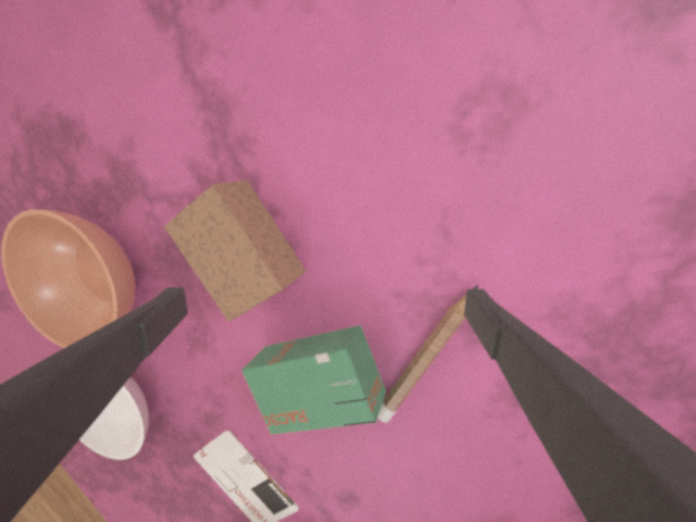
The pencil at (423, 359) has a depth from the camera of 0.204 meters.
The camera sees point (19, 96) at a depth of 0.249 meters.
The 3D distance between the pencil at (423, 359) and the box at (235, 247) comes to 0.123 meters.
